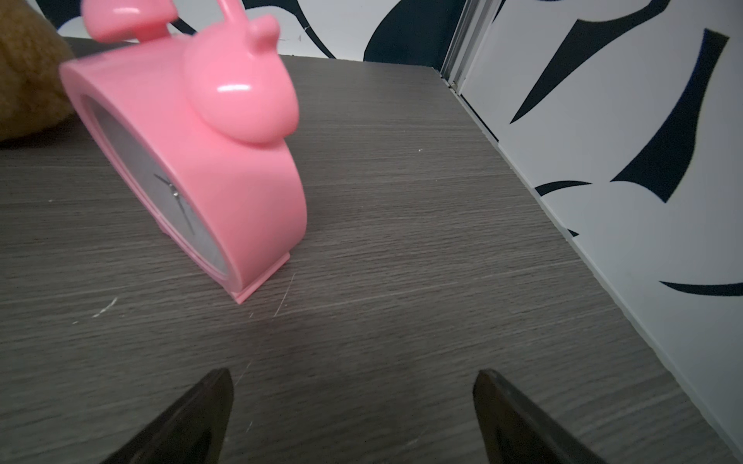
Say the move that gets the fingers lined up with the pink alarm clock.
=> 0.060 m left / 0.085 m up.
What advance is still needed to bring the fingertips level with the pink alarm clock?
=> 0.034 m.
